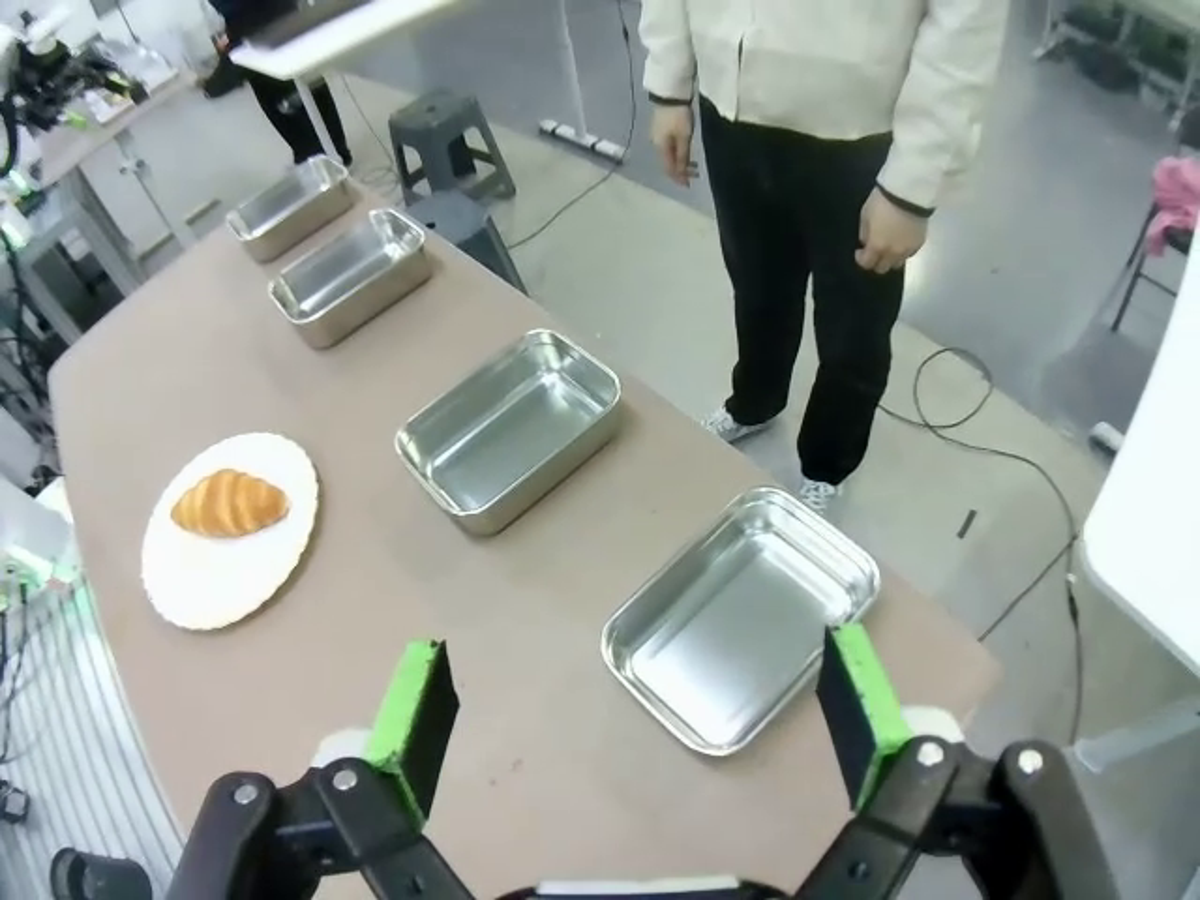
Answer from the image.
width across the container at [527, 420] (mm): 188
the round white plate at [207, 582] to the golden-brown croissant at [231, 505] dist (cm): 8.0
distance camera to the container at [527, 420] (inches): 25.0
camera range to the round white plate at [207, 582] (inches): 22.7
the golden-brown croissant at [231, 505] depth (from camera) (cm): 59.6
